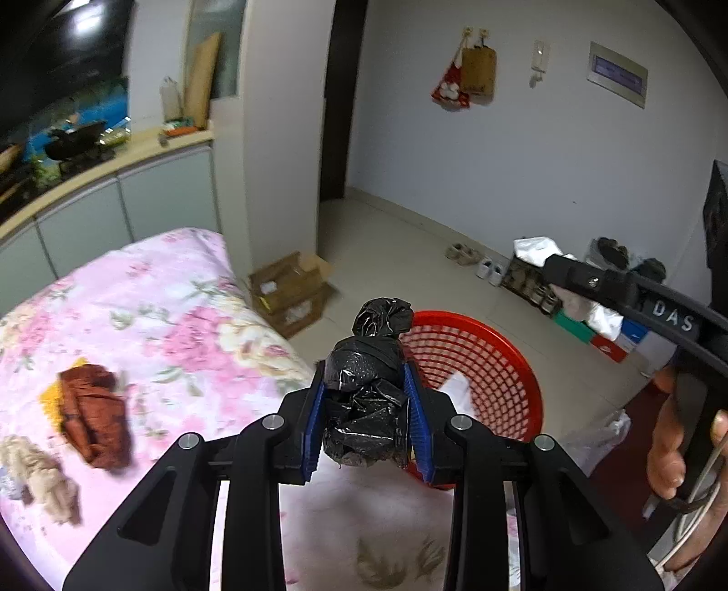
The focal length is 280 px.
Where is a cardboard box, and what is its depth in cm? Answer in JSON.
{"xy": [289, 290], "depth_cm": 100.2}
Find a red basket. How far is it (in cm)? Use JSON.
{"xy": [446, 343], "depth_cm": 34.8}
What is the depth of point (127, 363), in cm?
19.3
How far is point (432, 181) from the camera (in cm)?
183.9
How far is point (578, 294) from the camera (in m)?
0.130
